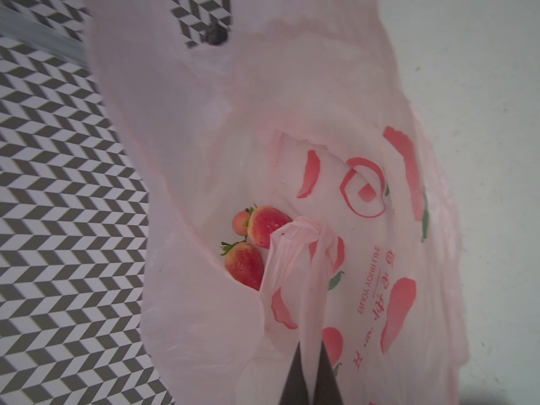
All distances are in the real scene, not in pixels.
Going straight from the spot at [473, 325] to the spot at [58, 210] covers 0.616 metres.
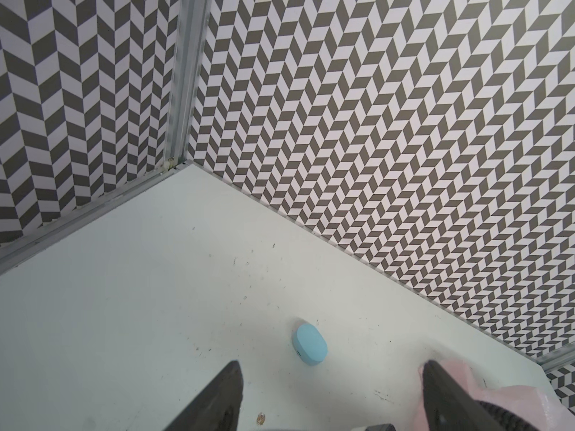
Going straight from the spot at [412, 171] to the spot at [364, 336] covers 0.336 metres.
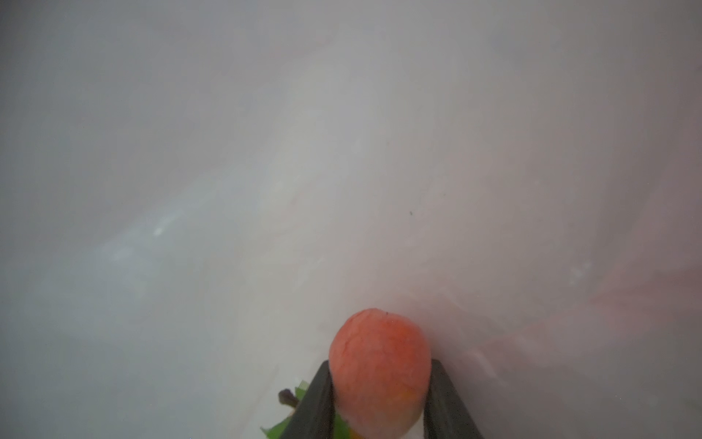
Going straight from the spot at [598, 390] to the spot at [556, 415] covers 0.015 metres.
